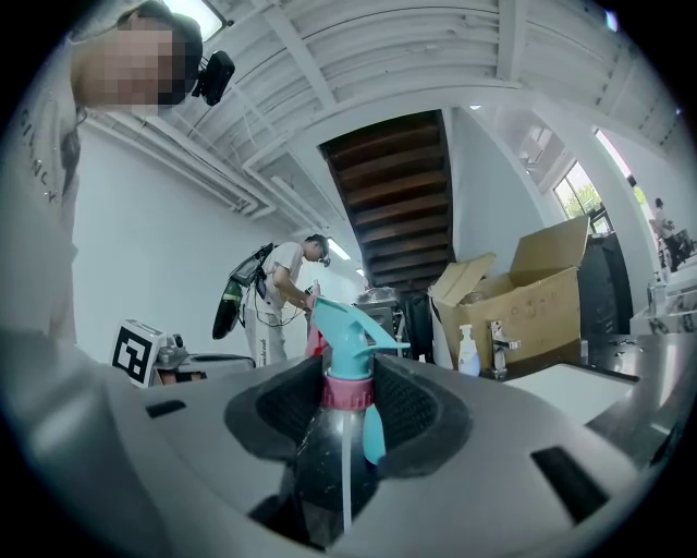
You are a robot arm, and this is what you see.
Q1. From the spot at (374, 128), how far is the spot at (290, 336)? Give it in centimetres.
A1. 294.5

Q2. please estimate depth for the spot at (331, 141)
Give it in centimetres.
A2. 144.9

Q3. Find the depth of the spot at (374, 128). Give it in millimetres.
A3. 1296

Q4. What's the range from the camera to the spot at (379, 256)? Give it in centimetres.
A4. 229.2

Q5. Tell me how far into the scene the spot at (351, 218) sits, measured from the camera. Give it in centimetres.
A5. 197.3

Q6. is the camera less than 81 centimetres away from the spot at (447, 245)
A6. no

